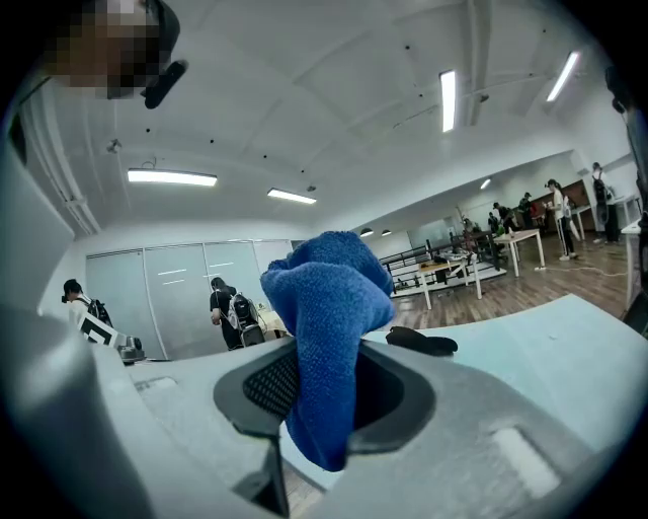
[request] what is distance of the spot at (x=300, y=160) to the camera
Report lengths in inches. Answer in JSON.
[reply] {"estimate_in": 112.7}
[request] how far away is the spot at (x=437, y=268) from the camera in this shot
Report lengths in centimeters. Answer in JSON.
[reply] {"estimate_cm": 223.1}
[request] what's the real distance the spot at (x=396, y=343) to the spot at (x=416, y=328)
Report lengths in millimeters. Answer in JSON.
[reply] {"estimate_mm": 1909}
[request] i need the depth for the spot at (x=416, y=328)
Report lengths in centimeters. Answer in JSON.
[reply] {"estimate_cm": 192.2}
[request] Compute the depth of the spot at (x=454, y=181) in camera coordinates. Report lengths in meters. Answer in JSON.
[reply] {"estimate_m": 2.555}
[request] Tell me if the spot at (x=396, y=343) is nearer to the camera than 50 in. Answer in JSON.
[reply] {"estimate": true}
